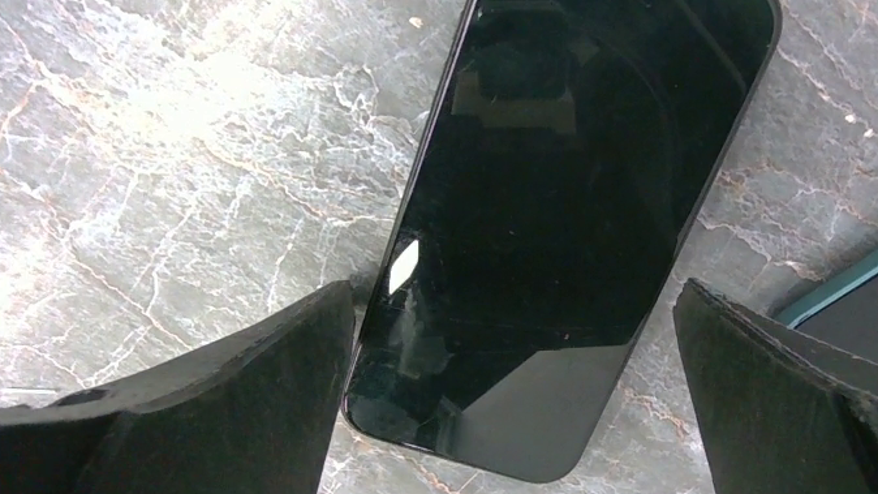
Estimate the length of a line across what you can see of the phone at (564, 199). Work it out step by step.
Real size ≈ 7.3 cm
Endpoints: (420, 150), (685, 240)
Apparent size = √((685 - 420)² + (240 - 150)²) = 280 px
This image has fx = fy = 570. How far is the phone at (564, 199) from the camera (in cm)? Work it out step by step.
Depth = focal length × real size / apparent size = 570 × 7.3 / 280 = 14.9 cm
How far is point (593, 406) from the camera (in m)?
0.17
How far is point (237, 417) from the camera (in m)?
0.09
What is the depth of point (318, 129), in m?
0.14
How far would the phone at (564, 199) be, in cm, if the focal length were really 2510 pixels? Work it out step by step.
Depth = focal length × real size / apparent size = 2510 × 7.3 / 280 = 65.4 cm
